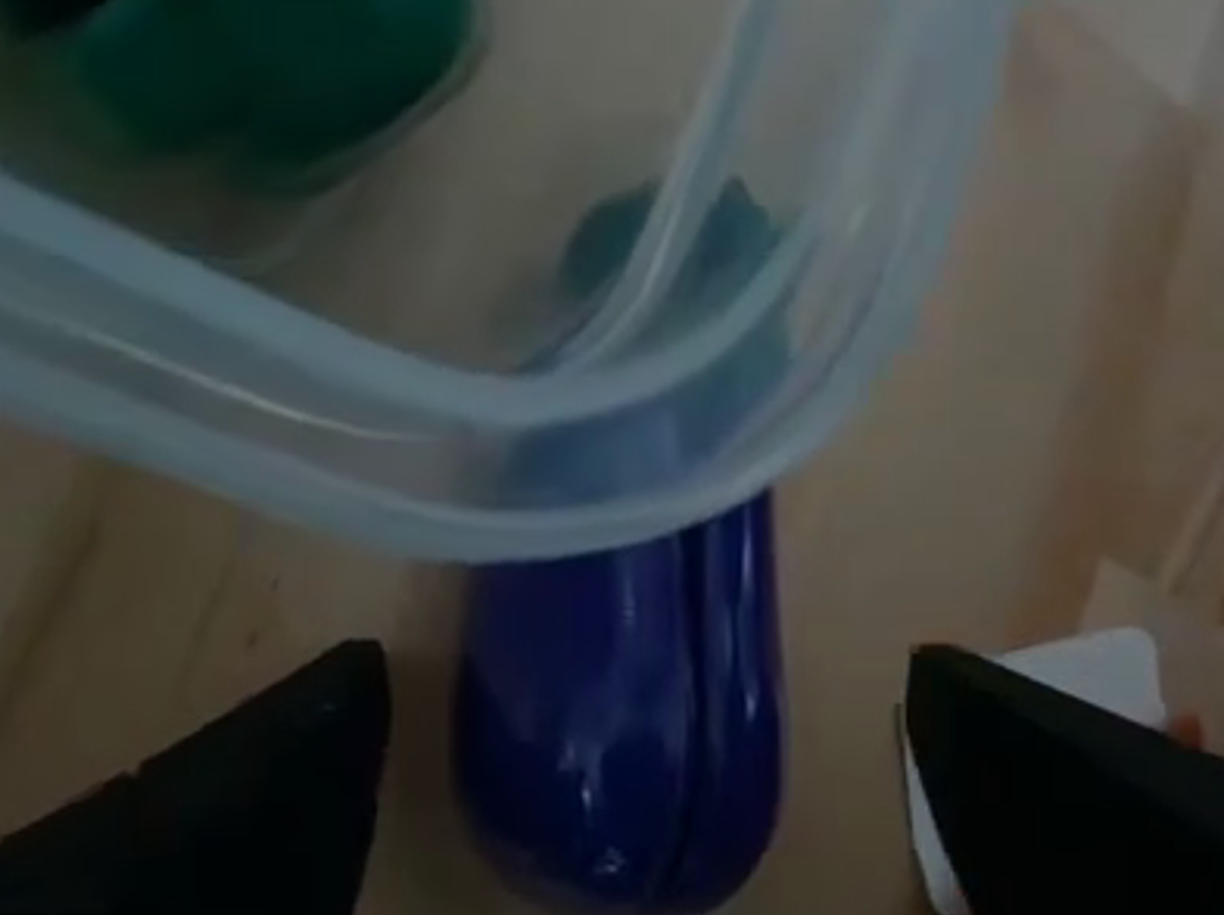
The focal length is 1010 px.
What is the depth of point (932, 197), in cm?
14.1
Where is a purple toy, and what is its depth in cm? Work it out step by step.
Position in the image: (627, 732)
Edge pixels: (454, 719), (780, 705)
Size in pixels = √((780 − 454)² + (719 − 705)²) = 326 px
True size ≈ 3.3 cm
Depth = focal length × true size / size in pixels = 1010 × 3.3 / 326 = 10.2 cm
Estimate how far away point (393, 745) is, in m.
0.11
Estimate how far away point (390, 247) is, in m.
0.11
